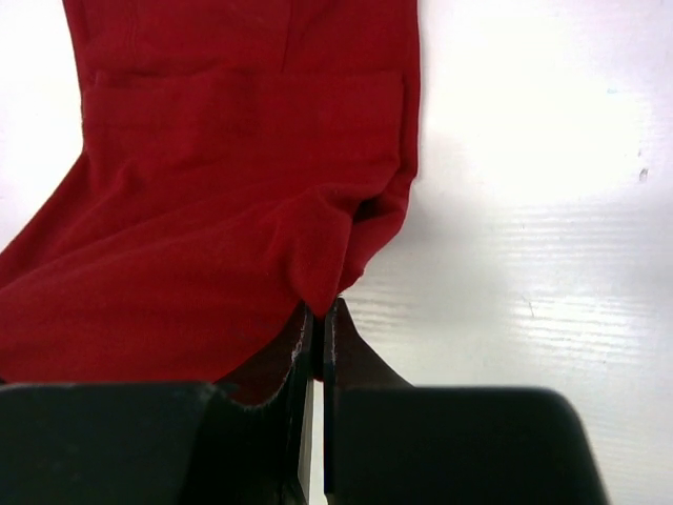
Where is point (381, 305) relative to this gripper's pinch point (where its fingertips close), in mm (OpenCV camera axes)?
(31, 12, 108)

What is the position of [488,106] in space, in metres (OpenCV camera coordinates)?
(0.081, -0.081, 0.224)

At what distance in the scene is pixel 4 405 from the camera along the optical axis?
0.109ft

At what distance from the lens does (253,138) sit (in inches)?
9.61

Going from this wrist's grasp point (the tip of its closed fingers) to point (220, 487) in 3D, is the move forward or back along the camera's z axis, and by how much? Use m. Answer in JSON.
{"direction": "back", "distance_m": 0.111}

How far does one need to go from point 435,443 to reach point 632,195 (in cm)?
23.6

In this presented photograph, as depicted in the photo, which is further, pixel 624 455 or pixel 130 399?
pixel 624 455

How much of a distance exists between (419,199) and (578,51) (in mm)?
109

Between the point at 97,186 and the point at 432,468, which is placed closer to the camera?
the point at 432,468

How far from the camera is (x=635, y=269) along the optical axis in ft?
0.710

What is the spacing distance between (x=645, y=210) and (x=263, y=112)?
0.700 feet

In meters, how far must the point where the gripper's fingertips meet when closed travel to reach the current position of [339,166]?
0.108

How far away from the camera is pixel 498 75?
0.221m

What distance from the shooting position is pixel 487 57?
0.725 feet

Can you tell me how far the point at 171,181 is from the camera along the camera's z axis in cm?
24.9

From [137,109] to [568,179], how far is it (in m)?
0.257

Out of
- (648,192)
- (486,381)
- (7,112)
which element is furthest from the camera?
(7,112)

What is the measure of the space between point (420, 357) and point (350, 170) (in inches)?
4.73

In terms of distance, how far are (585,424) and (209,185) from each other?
25.7cm

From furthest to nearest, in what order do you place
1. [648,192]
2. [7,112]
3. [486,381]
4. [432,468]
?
1. [7,112]
2. [486,381]
3. [648,192]
4. [432,468]

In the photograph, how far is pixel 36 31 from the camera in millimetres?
298

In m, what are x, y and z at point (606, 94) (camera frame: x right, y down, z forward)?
(0.136, -0.082, 0.209)

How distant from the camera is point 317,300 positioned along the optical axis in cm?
13.7

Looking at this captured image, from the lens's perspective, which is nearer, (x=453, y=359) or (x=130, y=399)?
(x=130, y=399)

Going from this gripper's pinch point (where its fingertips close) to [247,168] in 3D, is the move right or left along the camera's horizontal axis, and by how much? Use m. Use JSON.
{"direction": "left", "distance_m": 0.048}

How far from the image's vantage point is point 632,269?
21.7cm

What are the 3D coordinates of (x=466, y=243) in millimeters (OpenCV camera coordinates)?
(73, -7, 238)
